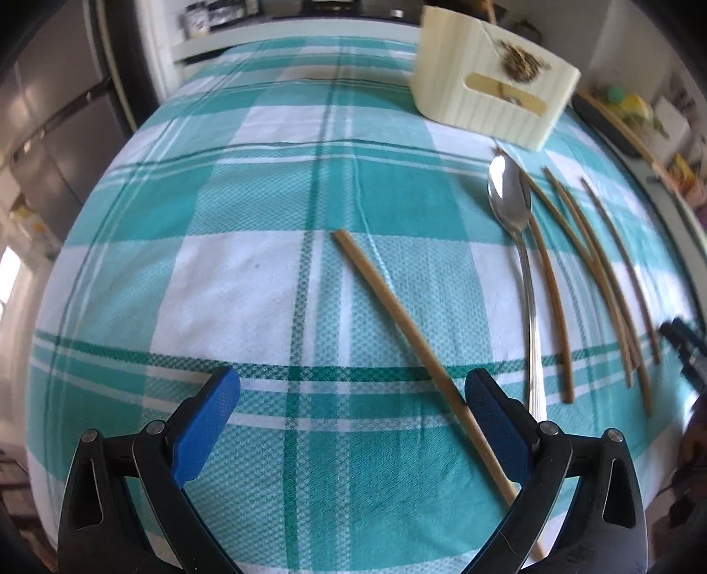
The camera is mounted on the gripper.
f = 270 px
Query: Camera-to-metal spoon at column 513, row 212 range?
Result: About 6.4 inches
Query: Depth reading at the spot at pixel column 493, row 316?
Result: About 5.3 inches
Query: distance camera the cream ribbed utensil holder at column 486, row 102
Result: About 7.7 inches
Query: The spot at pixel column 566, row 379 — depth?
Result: About 4.6 inches
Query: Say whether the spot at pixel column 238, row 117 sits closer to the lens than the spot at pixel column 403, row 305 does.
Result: Nope
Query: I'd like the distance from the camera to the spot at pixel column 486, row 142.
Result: About 8.8 inches
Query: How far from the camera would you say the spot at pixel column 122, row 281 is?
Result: About 5.0 inches
